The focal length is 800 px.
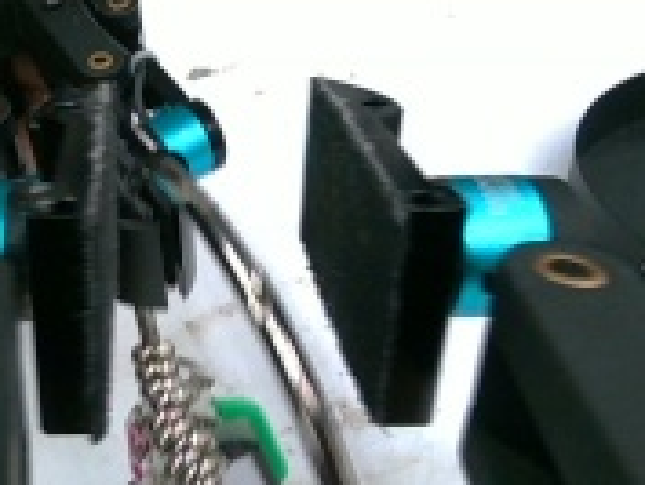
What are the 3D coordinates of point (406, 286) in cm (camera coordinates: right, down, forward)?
(0.8, 0.5, 9.0)

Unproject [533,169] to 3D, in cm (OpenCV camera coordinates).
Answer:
(9.5, -3.5, 39.7)

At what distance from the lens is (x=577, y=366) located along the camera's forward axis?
2.63 inches

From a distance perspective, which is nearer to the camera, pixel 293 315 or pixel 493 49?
pixel 293 315

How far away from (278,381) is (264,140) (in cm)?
15.8

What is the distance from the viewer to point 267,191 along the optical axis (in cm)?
39.0

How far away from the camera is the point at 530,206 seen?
0.09 m

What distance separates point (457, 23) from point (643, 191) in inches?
6.68

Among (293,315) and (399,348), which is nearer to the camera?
(399,348)

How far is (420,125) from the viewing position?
423 mm

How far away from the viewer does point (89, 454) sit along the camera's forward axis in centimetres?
28.6

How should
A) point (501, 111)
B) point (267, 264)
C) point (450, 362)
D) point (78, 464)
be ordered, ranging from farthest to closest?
1. point (501, 111)
2. point (267, 264)
3. point (450, 362)
4. point (78, 464)

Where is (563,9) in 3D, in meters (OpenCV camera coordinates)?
(0.140, -0.140, 0.504)

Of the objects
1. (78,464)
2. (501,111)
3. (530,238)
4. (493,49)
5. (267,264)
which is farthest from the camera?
(493,49)

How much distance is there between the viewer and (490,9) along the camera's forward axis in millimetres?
510

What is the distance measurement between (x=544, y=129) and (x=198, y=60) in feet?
0.66

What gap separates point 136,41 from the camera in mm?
181

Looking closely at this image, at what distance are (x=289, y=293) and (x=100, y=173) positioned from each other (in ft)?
0.84

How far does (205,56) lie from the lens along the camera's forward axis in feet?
1.59

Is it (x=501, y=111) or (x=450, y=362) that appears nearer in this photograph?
(x=450, y=362)

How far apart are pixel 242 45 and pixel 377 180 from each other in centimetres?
41.8

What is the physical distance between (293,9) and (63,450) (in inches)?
13.44

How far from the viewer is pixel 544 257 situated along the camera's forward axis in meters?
0.08
